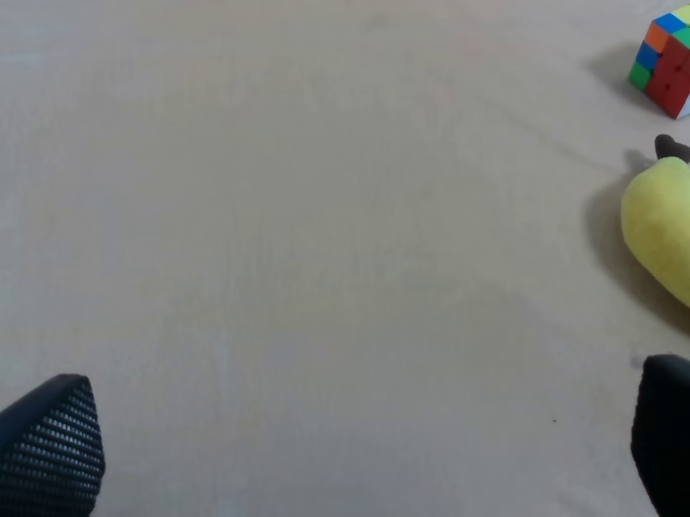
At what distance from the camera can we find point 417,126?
0.498 meters

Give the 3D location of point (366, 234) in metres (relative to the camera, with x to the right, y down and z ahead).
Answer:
(0.012, -0.017, 0.443)

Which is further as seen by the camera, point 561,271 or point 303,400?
point 561,271

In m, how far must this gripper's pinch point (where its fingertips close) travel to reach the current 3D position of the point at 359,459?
0.253

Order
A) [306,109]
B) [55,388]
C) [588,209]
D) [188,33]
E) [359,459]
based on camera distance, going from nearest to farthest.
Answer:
1. [55,388]
2. [359,459]
3. [588,209]
4. [306,109]
5. [188,33]

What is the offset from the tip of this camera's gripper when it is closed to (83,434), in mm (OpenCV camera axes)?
(-49, 2, -6)

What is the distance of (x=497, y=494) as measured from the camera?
0.349 metres

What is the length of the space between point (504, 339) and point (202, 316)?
186 millimetres

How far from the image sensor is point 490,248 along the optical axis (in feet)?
1.429

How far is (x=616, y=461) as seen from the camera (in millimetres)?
358

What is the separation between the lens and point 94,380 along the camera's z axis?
1.268 ft

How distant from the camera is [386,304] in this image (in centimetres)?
41.3

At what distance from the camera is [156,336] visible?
40.2 centimetres

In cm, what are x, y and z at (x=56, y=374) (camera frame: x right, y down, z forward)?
(-17.1, 6.7, 38.9)

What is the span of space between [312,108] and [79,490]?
42.8 cm

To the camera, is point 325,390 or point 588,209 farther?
point 588,209

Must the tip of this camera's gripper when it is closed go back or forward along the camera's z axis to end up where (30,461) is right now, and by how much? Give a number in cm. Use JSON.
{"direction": "back", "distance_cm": 2.3}

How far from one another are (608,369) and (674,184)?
0.124 metres

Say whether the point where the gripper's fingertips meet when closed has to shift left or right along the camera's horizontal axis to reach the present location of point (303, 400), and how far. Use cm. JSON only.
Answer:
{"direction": "left", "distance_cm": 2.9}

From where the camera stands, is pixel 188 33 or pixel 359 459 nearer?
pixel 359 459

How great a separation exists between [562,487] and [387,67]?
343mm

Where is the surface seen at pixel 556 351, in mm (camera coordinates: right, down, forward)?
(124, 55, 394)

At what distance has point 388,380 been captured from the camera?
384 mm

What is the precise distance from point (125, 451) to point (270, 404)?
0.082 meters

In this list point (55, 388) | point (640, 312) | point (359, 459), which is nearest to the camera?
point (55, 388)

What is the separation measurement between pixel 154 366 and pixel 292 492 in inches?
4.41

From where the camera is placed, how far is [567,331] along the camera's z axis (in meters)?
0.401
